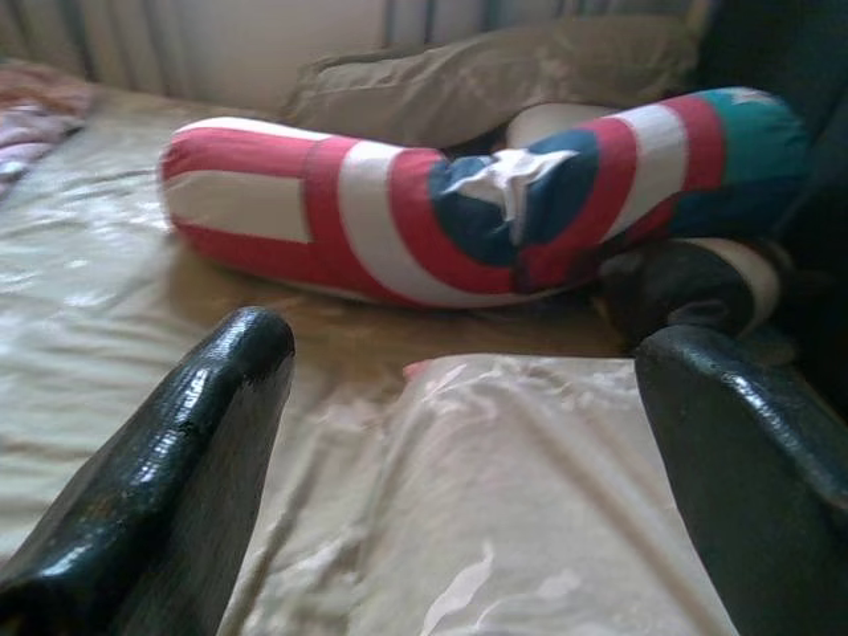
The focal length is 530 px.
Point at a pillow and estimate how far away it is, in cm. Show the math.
Position in the image: (433, 98)
Endpoints: (481, 35), (496, 124)
Span in pixels = √((496 - 481)² + (124 - 35)²) = 90 px
True span ≈ 19.0 cm
Distance = focal length × true span / span in pixels = 530 × 19.0 / 90 = 111.9 cm
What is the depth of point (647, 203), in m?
0.638
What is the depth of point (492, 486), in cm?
41.1
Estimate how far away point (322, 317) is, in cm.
71.1
